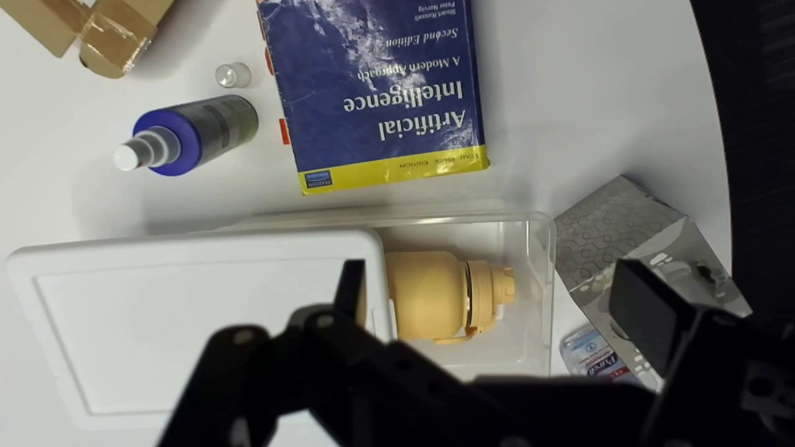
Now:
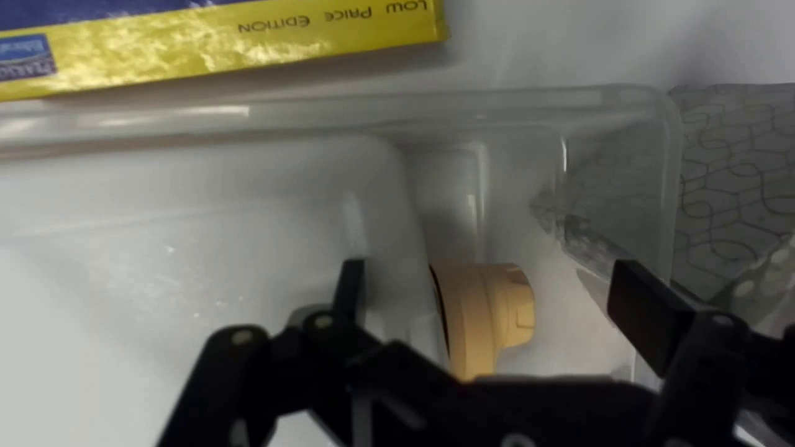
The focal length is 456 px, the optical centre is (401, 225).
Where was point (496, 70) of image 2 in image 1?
[519, 162]
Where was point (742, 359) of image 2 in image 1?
on the gripper
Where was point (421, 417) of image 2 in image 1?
on the gripper
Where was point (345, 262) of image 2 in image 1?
moved
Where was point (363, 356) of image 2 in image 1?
on the gripper
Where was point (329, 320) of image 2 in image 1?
on the gripper
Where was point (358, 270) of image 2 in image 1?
on the gripper
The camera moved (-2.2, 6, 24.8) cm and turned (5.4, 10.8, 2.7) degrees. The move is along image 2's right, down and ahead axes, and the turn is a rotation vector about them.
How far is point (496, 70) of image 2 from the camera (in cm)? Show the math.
In image 1: (519, 162)
Lens distortion: small
Corrected for the turn = (519, 162) rotated by (-5.4, -10.8, -2.7) degrees = (428, 203)
Shift in y = 203 - 70 = 133 px
Pixels from centre = 203 - 225 = -22 px
Depth = (focal length * move down - pixels from centre * move ahead) / shift = (456 * 6 - (-22) * 24.8) / 133 = (2736 - (-545.6)) / 133 = 3281.6 / 133 = 24.7 cm
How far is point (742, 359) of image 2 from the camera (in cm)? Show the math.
In image 1: it moves with the camera, so can't triangulate
Depth by eye: about 9.3 cm
